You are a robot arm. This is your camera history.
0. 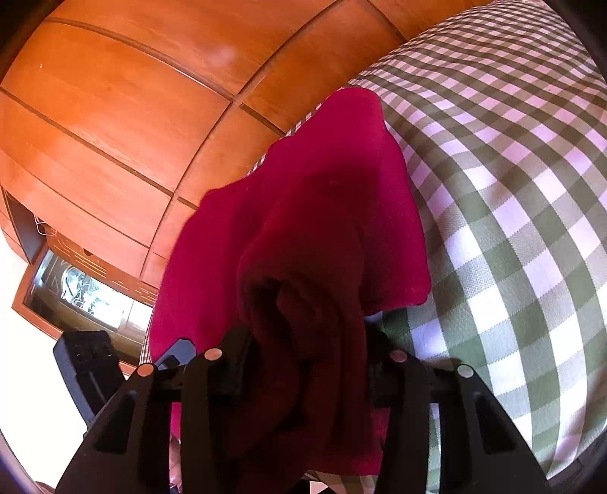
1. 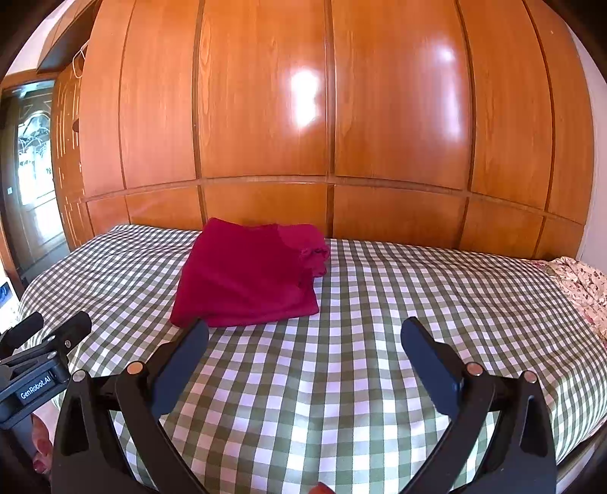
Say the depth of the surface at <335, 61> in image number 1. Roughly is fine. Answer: approximately 441 millimeters
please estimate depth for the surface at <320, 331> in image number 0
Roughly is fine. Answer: approximately 80 millimeters
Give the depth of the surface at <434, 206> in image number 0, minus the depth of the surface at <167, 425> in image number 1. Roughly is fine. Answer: -41 millimeters
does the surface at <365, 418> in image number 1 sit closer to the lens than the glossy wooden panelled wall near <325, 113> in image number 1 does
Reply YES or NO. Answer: YES
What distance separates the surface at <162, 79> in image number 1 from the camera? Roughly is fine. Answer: approximately 503 millimeters
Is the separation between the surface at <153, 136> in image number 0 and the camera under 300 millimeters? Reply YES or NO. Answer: NO
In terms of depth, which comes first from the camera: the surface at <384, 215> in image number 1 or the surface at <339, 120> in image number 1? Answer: the surface at <339, 120> in image number 1
